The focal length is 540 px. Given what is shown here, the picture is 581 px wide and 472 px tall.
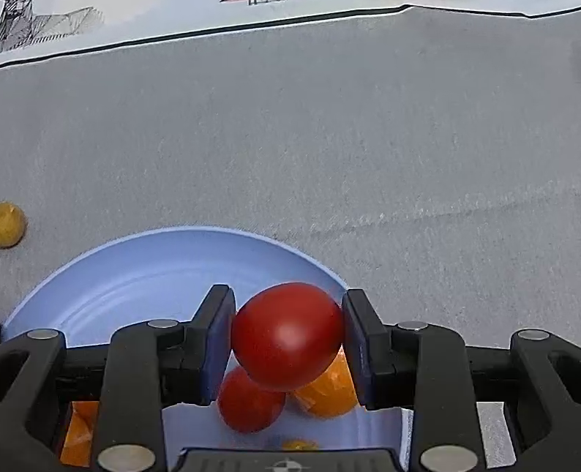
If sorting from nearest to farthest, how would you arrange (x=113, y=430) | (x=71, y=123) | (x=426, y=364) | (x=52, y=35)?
1. (x=113, y=430)
2. (x=426, y=364)
3. (x=71, y=123)
4. (x=52, y=35)

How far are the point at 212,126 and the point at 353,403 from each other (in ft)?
0.712

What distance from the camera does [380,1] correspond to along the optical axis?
43.7 centimetres

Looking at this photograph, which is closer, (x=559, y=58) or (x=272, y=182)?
(x=272, y=182)

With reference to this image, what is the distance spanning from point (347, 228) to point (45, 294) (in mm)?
171

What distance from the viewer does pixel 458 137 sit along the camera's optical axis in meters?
0.348

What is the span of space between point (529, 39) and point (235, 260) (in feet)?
1.013

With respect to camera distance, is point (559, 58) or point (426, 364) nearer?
point (426, 364)

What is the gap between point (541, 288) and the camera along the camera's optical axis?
281 mm

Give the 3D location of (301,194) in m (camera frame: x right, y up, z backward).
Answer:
(0.007, 0.025, -0.330)

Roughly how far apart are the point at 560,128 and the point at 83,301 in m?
0.325

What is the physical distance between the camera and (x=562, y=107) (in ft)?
1.167

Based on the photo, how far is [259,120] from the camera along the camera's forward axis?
14.52 inches

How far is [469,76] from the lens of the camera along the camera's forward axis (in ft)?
1.253

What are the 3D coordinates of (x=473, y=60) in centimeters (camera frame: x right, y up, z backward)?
(14.2, 13.3, -39.1)

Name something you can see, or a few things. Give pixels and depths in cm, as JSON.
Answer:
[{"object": "big red tomato", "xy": [287, 334], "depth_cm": 13.2}]

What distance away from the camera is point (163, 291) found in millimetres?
287

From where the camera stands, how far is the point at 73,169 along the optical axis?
354 mm
